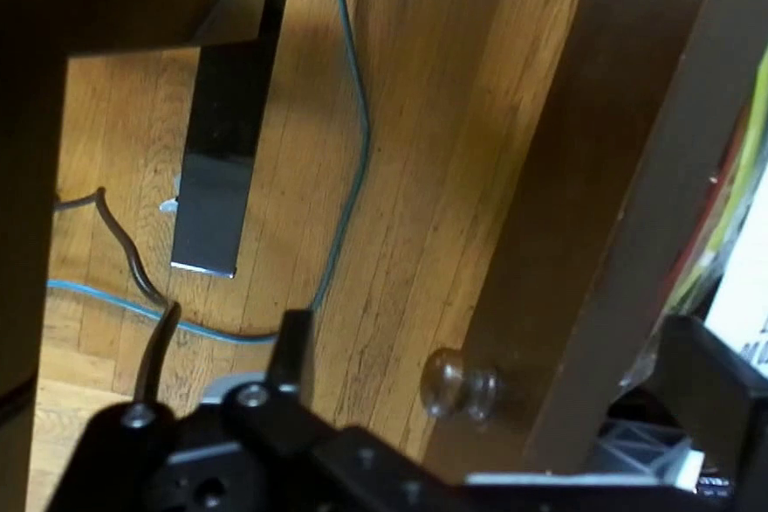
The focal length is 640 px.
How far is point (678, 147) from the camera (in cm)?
16.8
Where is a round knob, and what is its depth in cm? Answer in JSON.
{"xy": [459, 387], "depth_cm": 23.7}
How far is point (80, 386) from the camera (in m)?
0.906
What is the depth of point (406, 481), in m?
0.086
